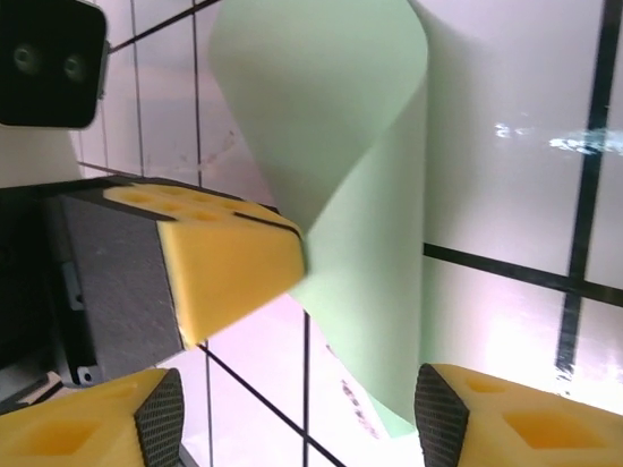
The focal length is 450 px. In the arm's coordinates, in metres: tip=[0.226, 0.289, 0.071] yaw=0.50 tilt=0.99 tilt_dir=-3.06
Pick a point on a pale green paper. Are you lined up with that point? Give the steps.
Pale green paper: at (318, 39)
Where the gripper would land if lowered vertically: (470, 327)
Error right in the picture ≈ -0.061 m
Error up in the picture ≈ 0.094 m
Picture right, in the arm's axes = (cos(yaw), sin(yaw)) = (cos(0.50), sin(0.50)) = (0.878, 0.479)
Picture up, in the arm's axes = (-sin(yaw), cos(yaw)) = (-0.479, 0.878)
Move = error right × picture right + error up × picture up = -0.061 × (0.878, 0.479) + 0.094 × (-0.479, 0.878) = (-0.099, 0.053) m
Target = tip + move = (0.226, 0.289) + (-0.099, 0.053) = (0.127, 0.342) m
Length of the move = √((-0.099)² + 0.053²) = 0.112 m
Lined up (within 0.02 m)? 0.112 ≥ 0.02, so no
